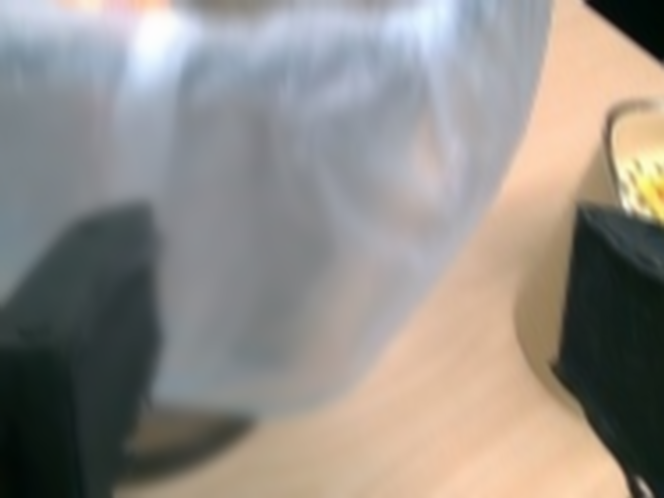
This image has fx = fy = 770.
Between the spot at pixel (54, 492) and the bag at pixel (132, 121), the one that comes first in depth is the spot at pixel (54, 492).
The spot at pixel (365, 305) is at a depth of 190 mm.
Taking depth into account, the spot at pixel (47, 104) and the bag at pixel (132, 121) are 16 mm apart.
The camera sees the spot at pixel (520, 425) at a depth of 432 mm.
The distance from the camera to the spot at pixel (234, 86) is 144 mm.
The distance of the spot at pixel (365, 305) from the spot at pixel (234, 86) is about 70 mm.
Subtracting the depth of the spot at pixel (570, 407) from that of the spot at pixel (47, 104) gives -305 mm.
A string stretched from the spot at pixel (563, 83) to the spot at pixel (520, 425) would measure 333 mm.
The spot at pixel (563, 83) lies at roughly 648 mm from the camera.
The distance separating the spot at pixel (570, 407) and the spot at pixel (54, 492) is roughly 411 mm.
